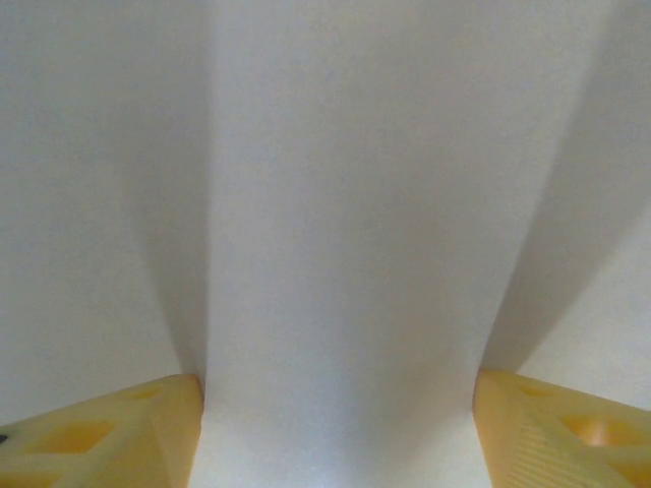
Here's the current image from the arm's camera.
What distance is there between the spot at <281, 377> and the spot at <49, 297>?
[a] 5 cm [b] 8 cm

[a]

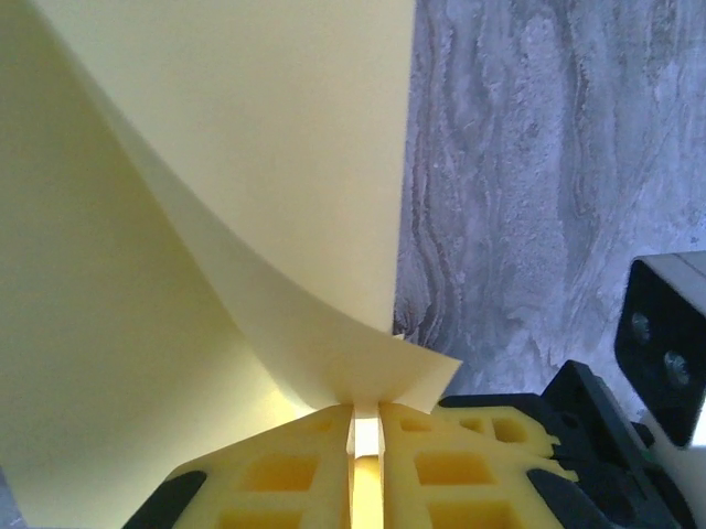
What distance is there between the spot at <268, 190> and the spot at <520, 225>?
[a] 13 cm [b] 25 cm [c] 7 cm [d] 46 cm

[a]

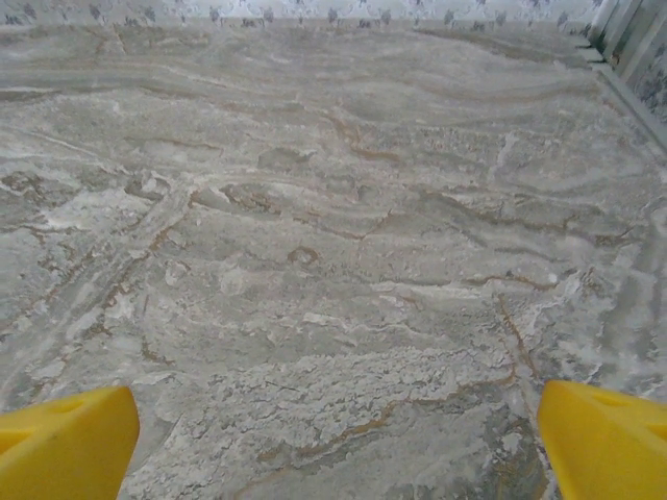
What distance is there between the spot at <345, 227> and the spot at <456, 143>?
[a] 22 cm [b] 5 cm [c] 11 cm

[c]

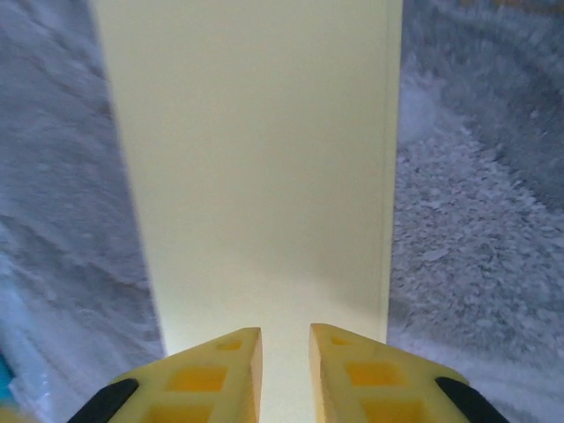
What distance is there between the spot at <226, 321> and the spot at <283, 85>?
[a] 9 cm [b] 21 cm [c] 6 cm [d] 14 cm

[a]

